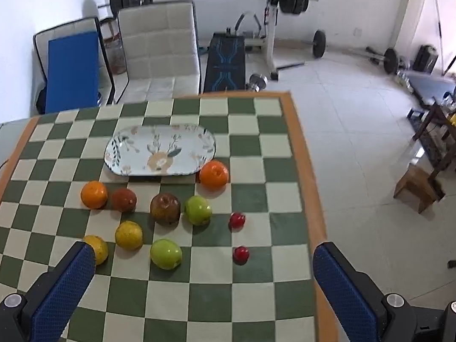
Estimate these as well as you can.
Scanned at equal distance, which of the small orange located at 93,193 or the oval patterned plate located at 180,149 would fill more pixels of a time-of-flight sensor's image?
the oval patterned plate
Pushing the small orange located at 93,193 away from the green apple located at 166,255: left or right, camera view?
left
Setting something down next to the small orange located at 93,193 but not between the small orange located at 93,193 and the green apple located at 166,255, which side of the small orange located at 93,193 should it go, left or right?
left
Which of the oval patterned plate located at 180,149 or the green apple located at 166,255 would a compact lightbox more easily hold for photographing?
the green apple
